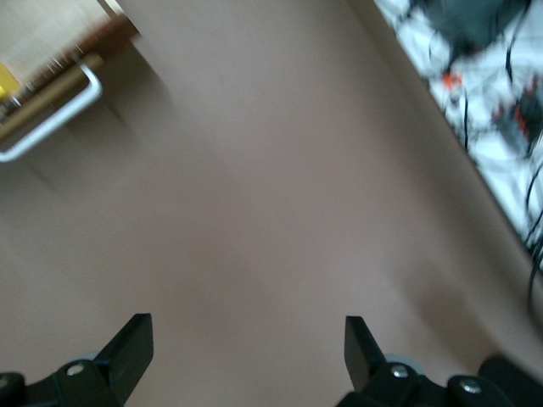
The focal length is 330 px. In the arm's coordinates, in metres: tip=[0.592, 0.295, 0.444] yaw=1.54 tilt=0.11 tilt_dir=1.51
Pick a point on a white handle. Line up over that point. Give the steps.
White handle: at (87, 97)
Where the gripper would land: (238, 208)
Error right in the picture ≈ -0.193 m
Error up in the picture ≈ 0.169 m
Picture right, in the arm's axes = (cos(yaw), sin(yaw)) = (cos(1.54), sin(1.54)) = (0.031, 1.000)
Picture up, in the arm's axes = (-sin(yaw), cos(yaw)) = (-1.000, 0.031)
Move = error right × picture right + error up × picture up = -0.193 × (0.031, 1.000) + 0.169 × (-1.000, 0.031) = (-0.175, -0.188) m
New position = tip + move = (0.592, 0.295) + (-0.175, -0.188) = (0.417, 0.107) m
Length of the move = √((-0.175)² + (-0.188)²) = 0.257 m
Lined up before moving (within 0.02 m)? 0.257 ≥ 0.02, so no
